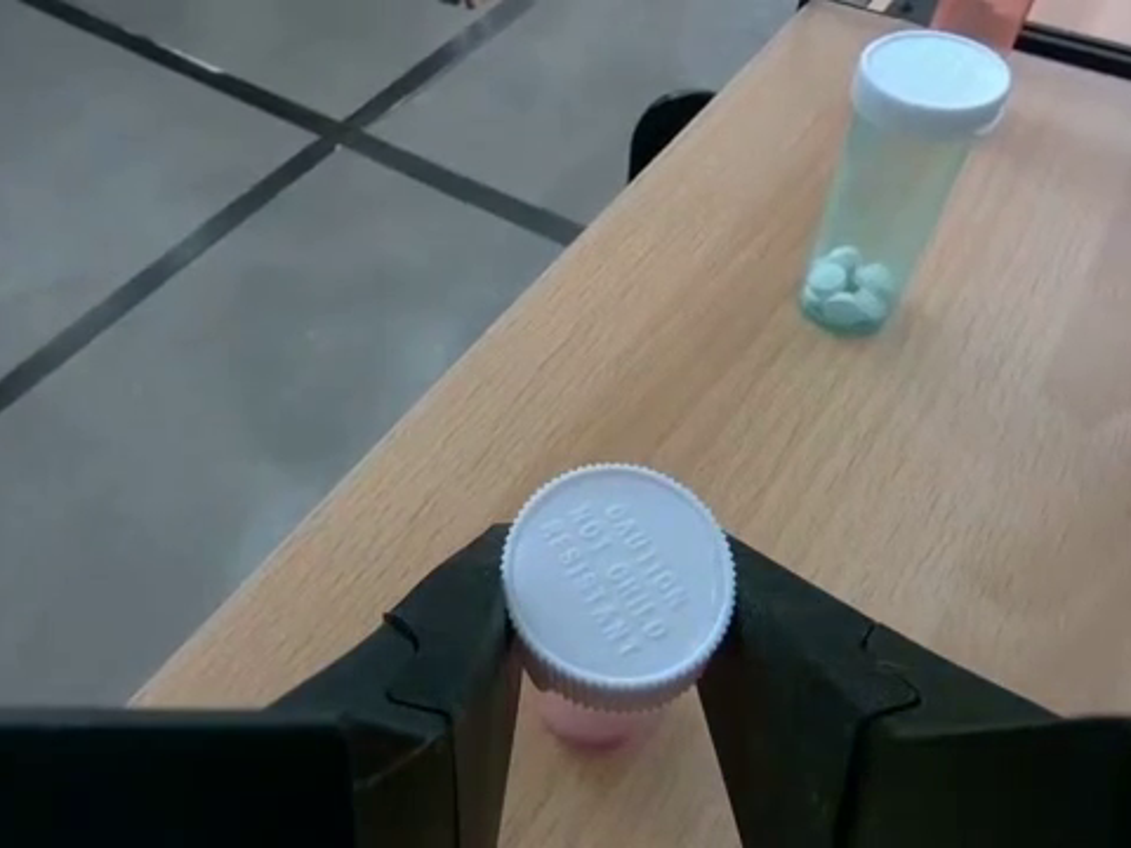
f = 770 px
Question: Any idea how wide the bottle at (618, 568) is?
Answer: 2.5 cm

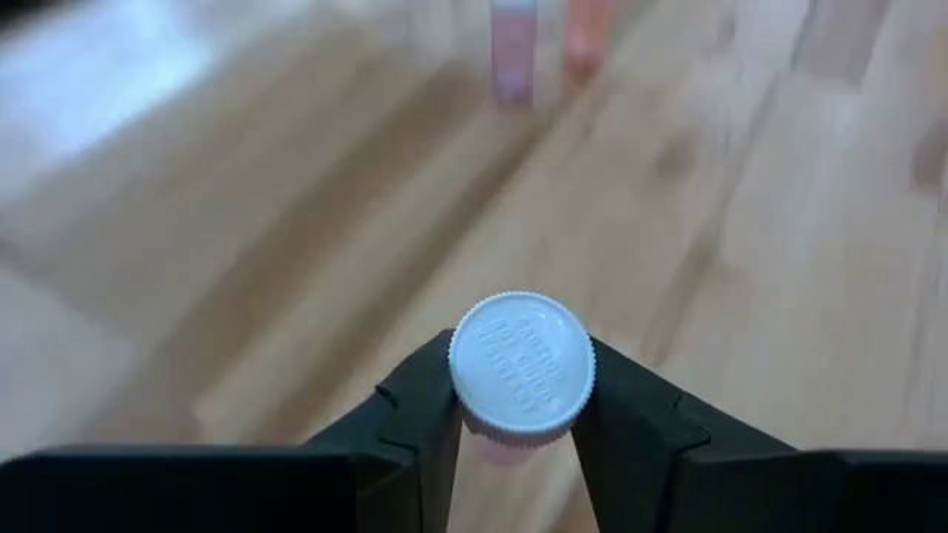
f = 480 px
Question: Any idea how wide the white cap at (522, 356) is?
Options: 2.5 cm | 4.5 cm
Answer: 2.5 cm

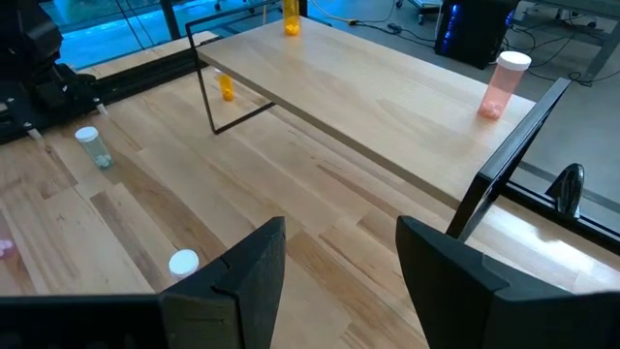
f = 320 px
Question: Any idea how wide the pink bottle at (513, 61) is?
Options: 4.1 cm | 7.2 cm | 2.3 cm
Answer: 2.3 cm

